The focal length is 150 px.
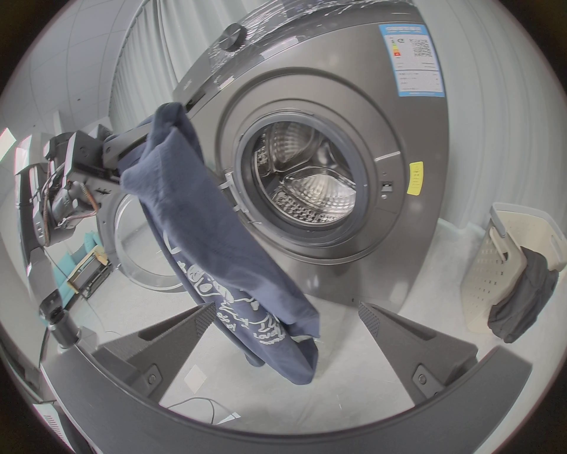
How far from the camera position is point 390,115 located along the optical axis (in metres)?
0.156

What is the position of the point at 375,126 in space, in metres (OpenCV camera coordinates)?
(0.133, -0.147, 0.179)

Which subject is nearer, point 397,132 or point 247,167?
point 397,132

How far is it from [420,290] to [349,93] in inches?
26.26

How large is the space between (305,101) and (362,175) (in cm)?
15.5

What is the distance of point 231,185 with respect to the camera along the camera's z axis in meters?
0.420

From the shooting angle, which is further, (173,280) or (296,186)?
(296,186)

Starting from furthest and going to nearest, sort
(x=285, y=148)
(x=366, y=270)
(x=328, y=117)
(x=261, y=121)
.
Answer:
1. (x=285, y=148)
2. (x=366, y=270)
3. (x=261, y=121)
4. (x=328, y=117)

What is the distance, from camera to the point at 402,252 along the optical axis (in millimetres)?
269

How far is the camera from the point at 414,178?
0.186 meters

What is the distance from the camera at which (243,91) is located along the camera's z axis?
9.10 inches

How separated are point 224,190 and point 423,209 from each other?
0.459m

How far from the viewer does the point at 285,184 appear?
2.247 feet

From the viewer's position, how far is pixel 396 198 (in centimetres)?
22.3

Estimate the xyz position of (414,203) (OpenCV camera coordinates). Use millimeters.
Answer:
(217, -38, 207)

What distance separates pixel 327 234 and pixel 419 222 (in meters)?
0.202

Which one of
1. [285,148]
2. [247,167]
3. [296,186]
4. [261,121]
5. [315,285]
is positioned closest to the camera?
[261,121]

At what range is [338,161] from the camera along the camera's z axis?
0.504 m

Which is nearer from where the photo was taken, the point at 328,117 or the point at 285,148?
the point at 328,117

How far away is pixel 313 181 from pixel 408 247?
1.443 ft

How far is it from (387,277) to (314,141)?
482 mm

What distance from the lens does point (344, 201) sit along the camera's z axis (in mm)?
584

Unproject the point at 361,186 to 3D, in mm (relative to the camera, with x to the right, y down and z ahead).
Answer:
(135, -69, 246)
